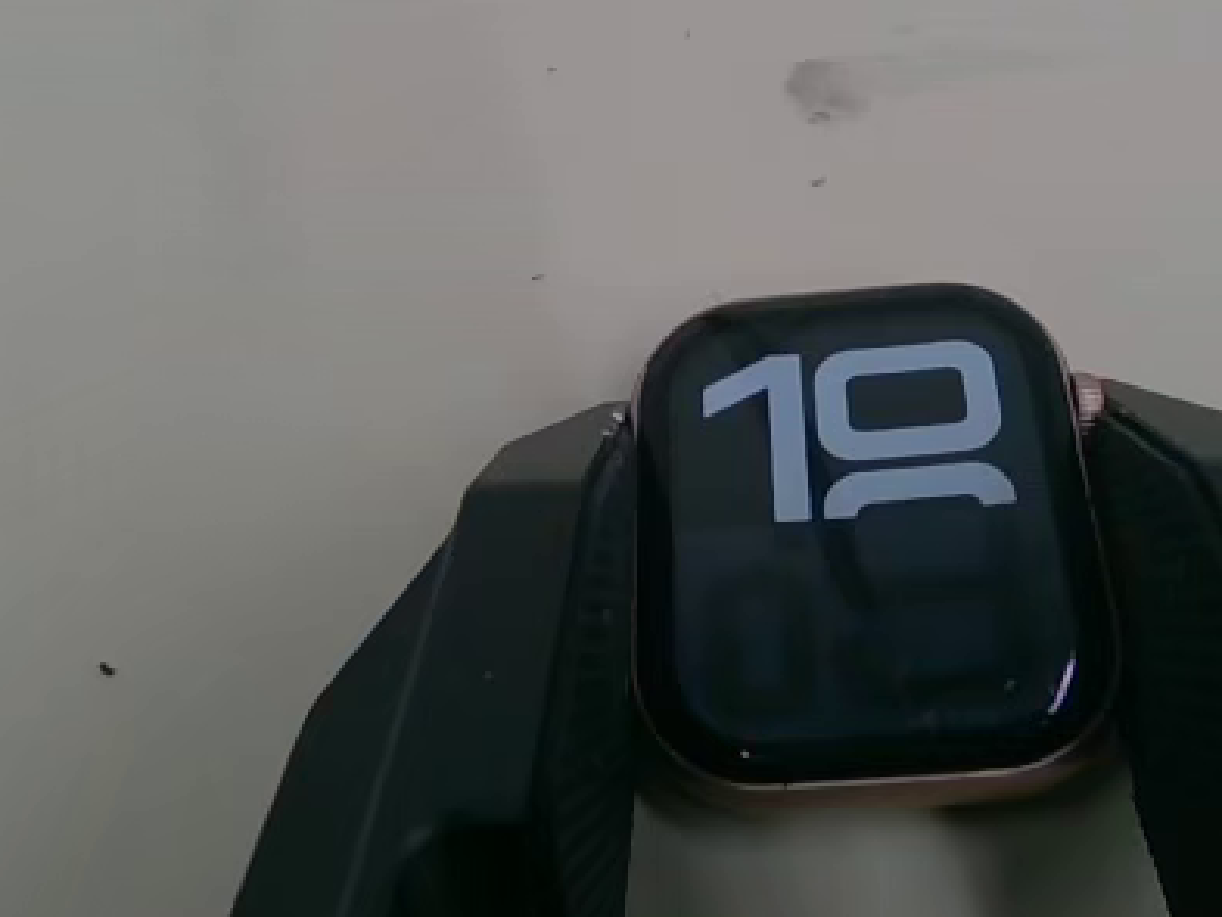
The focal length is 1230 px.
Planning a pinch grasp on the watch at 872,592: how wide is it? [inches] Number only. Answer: 1.3
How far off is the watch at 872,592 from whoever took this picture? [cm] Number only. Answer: 8.6
